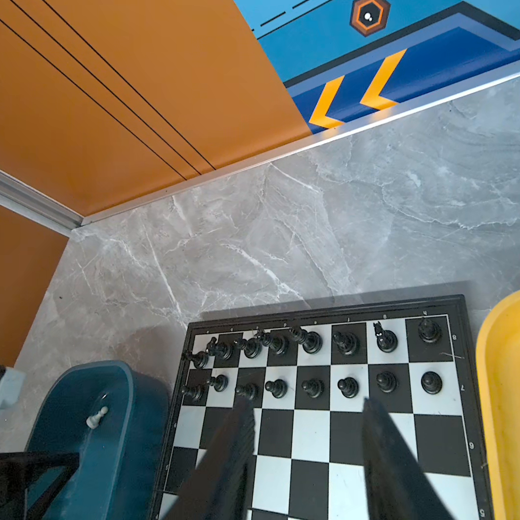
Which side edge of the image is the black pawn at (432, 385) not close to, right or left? Left.
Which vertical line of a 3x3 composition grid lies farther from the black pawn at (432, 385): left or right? Left.
